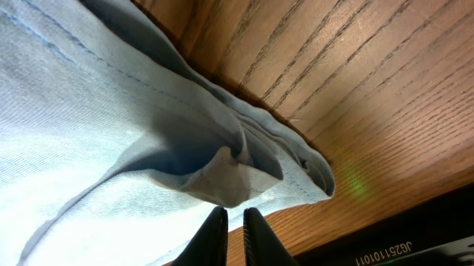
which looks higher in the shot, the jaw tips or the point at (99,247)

The jaw tips

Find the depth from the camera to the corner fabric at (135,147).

112 mm

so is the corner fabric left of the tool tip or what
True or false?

True

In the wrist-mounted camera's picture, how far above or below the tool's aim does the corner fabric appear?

Up: 18 mm

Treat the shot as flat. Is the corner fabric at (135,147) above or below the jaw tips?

Above

